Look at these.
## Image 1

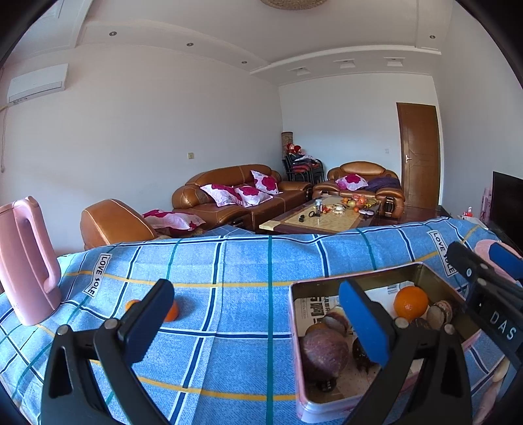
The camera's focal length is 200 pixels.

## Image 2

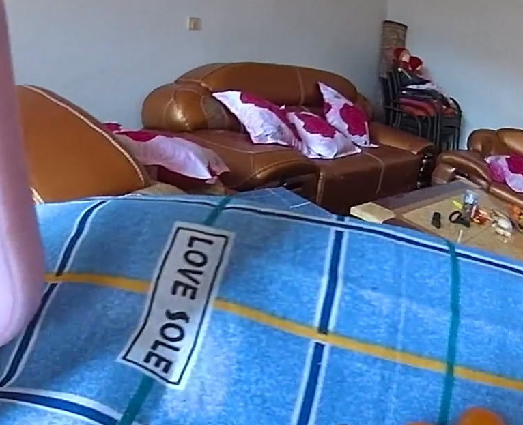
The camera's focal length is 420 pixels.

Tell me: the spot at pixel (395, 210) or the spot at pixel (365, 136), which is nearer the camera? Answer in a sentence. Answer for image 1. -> It's the spot at pixel (395, 210).
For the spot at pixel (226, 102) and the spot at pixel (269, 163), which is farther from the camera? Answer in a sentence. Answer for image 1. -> The spot at pixel (269, 163), it's more distant.
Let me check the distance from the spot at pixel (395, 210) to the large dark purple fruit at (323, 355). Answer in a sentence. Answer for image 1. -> It comes to 3.09 m.
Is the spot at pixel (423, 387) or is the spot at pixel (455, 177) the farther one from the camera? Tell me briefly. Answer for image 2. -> The spot at pixel (455, 177).
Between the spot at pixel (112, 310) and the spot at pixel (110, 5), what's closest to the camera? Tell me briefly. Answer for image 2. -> The spot at pixel (112, 310).
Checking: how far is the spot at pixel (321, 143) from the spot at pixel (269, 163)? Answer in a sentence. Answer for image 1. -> It's about 1.20 m.
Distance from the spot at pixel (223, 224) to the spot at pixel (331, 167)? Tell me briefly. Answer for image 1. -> About 2.98 m, straight-line.
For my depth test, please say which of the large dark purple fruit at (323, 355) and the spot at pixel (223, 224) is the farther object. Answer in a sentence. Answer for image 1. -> It's the spot at pixel (223, 224).
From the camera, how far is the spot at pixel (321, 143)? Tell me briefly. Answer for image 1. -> About 3.84 m.
